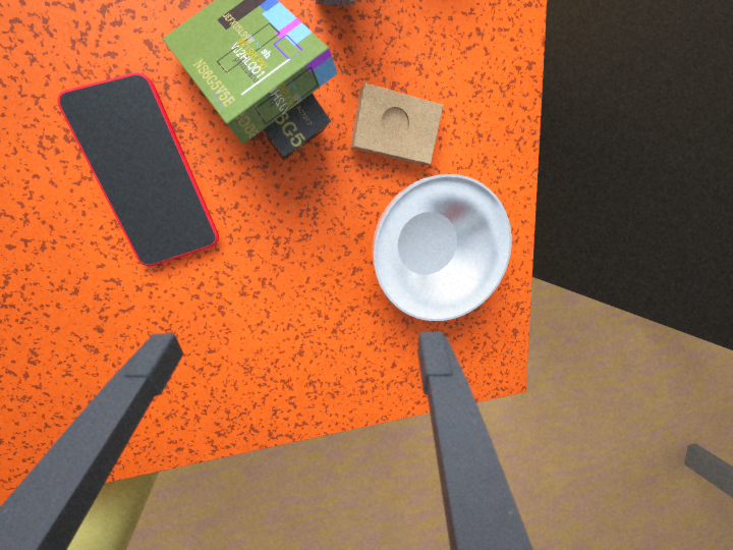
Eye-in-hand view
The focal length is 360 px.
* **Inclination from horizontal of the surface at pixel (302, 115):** 0°
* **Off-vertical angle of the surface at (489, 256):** 35°
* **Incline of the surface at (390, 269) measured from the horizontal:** 37°
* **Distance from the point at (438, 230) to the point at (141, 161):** 270 millimeters
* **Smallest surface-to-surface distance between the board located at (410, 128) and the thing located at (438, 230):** 16 millimeters
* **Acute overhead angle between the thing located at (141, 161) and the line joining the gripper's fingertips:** 74°
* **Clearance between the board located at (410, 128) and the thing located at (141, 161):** 137 millimeters
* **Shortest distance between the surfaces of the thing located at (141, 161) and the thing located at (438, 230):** 137 millimeters
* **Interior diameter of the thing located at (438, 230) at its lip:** 132 millimeters
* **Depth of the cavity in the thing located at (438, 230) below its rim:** 42 millimeters
